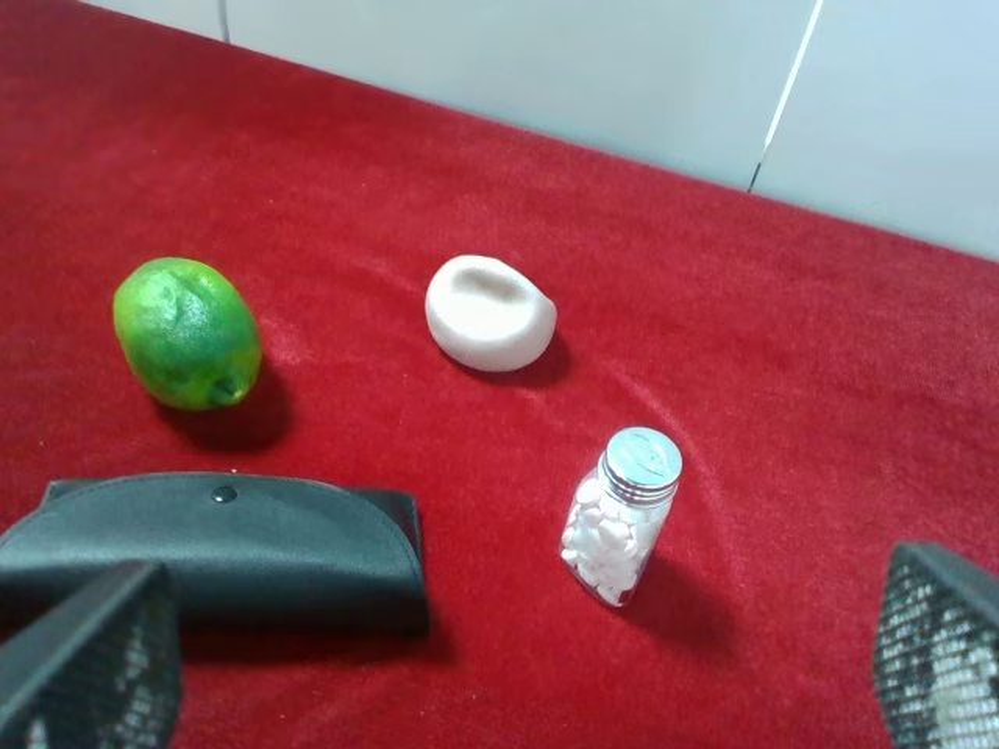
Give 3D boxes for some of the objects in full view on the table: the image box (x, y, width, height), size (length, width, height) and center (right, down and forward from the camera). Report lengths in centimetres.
1. small glass jar: [560, 428, 122, 179]; [3.6, 3.2, 8.4]; [5.2, 6.5, 40.5] cm
2. white stone: [571, 527, 35, 32]; [1.5, 0.4, 3.7]; [3.7, 8.2, 42.0] cm
3. green lime: [114, 257, 148, 153]; [6.9, 5.3, 6.4]; [-14.8, -0.9, 45.6] cm
4. white stone: [425, 254, 132, 117]; [6.8, 3.7, 4.7]; [-0.7, -2.7, 50.6] cm

